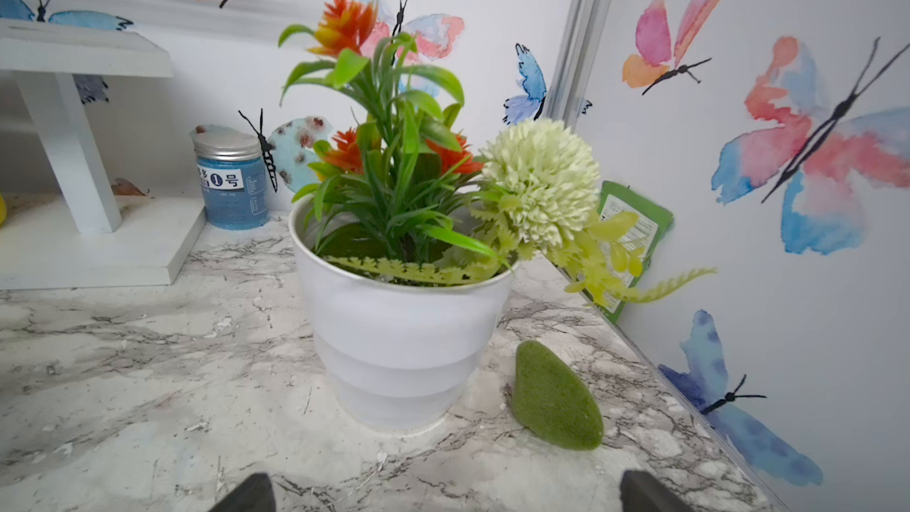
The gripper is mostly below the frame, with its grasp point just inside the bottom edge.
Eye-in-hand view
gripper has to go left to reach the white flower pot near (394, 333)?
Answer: Yes
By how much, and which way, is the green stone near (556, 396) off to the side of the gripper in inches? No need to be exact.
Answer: right 3
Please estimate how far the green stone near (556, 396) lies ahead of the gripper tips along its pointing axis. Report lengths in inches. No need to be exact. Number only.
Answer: 5
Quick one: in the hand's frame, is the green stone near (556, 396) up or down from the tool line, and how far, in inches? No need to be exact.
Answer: down 3
